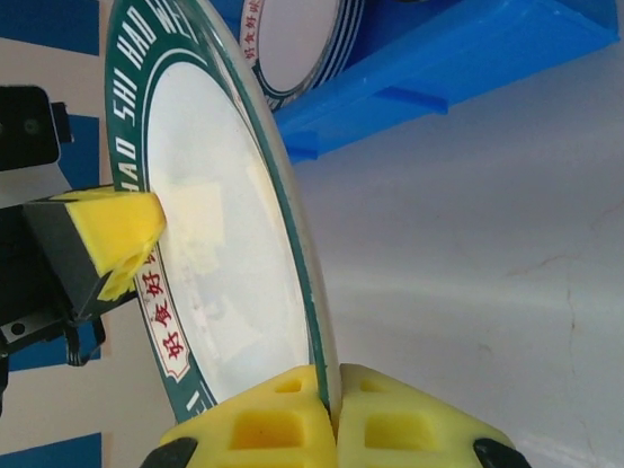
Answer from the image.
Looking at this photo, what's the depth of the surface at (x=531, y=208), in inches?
9.2
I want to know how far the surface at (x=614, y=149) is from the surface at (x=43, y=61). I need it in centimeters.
82.3
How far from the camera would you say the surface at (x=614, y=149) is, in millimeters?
199
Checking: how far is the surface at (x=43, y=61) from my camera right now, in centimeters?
73.1
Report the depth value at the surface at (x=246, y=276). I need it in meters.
0.147
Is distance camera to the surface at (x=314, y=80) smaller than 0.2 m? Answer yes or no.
No
